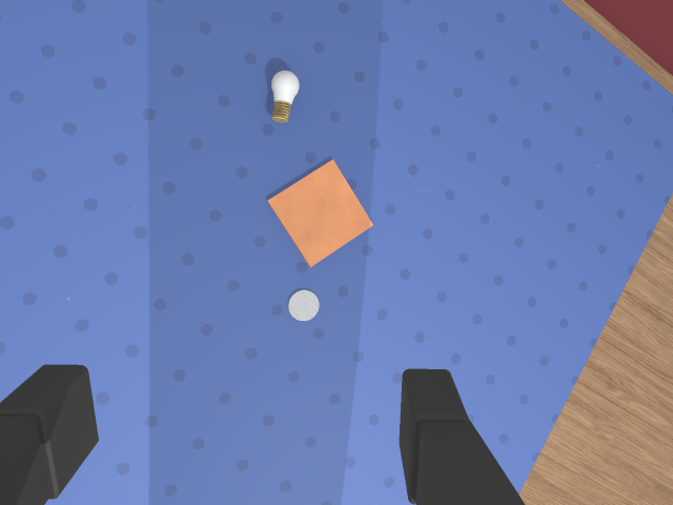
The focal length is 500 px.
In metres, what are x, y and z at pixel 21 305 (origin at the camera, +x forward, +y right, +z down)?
(0.320, -0.201, 0.034)

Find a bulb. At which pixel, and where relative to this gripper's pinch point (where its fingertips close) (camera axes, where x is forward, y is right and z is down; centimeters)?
(284, 94), offset (24.1, -1.8, -13.7)

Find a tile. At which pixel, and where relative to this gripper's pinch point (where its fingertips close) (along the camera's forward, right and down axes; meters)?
[320, 213], offset (0.262, 0.006, -0.059)

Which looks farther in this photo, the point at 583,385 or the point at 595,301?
the point at 583,385

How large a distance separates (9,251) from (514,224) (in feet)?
1.182

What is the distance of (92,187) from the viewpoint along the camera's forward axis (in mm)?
328

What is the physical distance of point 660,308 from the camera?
1576mm

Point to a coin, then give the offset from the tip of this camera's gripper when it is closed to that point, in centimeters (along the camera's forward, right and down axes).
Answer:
[303, 305], offset (26.2, -0.6, 0.8)

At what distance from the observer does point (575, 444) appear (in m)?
1.513

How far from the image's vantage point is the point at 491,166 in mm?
396

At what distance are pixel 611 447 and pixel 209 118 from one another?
1670 millimetres

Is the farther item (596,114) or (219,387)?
(596,114)

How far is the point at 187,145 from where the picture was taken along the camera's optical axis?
0.341 m

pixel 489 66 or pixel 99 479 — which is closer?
pixel 99 479

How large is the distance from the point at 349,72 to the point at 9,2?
8.74 inches

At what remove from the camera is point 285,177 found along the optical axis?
0.358 m

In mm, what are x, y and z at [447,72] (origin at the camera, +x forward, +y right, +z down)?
(385, 85, -139)

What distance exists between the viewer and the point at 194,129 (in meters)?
0.342

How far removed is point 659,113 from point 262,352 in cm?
39.1

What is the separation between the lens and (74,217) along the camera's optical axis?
1.069 feet
